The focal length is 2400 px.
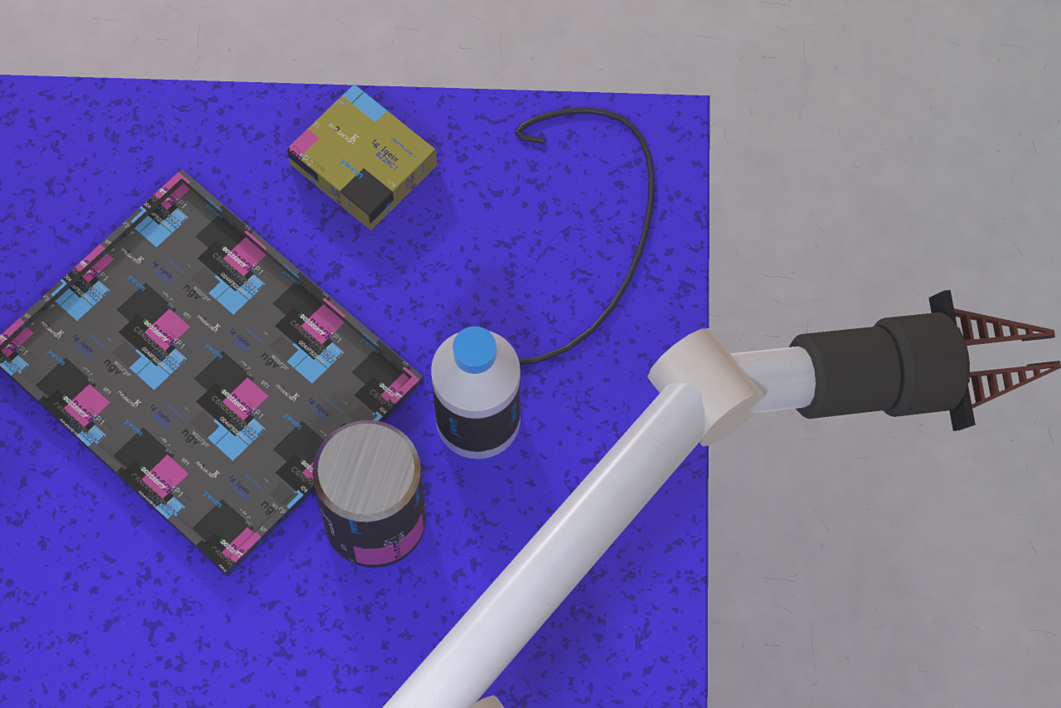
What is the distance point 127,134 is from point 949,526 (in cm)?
116.9

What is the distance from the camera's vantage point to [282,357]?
70.27 inches

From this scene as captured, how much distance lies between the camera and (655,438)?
153.1 centimetres

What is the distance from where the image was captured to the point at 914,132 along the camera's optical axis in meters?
2.846

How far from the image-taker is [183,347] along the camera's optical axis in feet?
5.866

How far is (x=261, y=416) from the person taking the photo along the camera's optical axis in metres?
1.767

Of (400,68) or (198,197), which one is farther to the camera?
(400,68)

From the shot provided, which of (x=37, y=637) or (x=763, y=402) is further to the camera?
(x=37, y=637)

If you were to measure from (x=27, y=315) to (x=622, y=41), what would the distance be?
4.120ft

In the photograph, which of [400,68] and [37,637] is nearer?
[37,637]

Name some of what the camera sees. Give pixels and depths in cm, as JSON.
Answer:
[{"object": "box", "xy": [362, 157], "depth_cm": 182.3}]

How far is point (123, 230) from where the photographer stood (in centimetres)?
181.6

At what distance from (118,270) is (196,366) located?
10.0cm

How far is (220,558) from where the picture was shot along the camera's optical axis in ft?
5.627

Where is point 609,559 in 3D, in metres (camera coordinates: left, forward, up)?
(-0.057, 1.728, -0.148)

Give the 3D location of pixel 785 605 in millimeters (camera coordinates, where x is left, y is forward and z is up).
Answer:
(-279, 2620, -275)

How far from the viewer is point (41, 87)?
1877 millimetres

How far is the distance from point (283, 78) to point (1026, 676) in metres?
1.111
